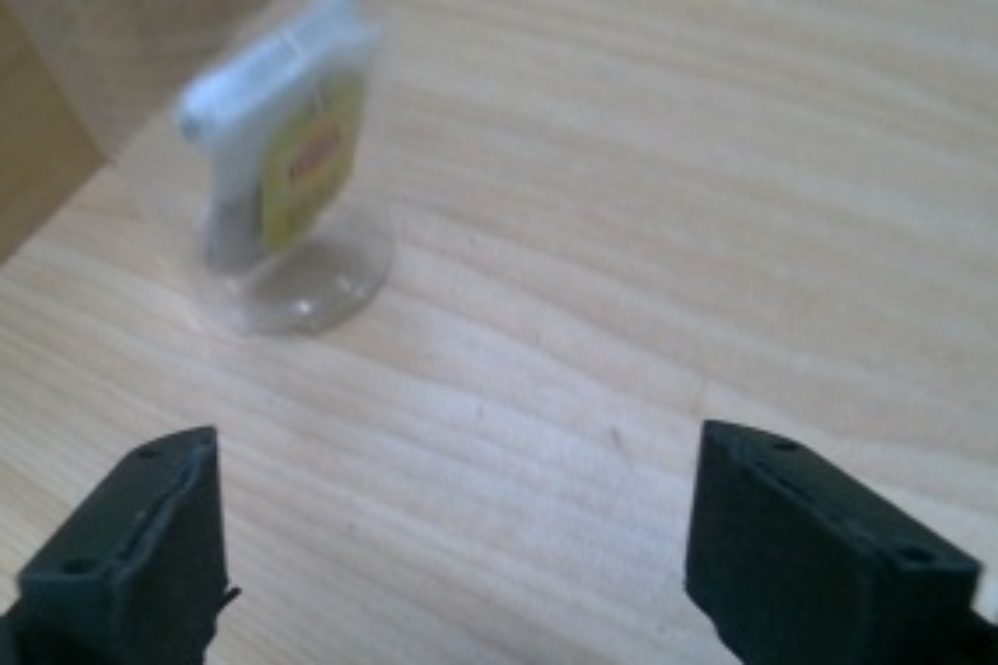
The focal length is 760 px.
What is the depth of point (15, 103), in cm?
17.3
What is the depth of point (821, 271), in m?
0.165
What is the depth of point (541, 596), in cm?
13.5
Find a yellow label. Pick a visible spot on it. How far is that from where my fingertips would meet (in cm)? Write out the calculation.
Where the fingertips would meet: pixel (454, 464), depth ≈ 11.2 cm
Yellow label: pixel (309, 155), depth ≈ 14.1 cm
Ahead = object depth - fingertip depth = 14.1 - 11.2 = 2.9 cm
Right of the fingertips ≈ -2.5 cm
Down from the fingertips ≈ -5.5 cm
Total distance = √(ahead² + right² + down²) = √(2.9² + (-2.5)² + (-5.5)²) = 6.7 cm
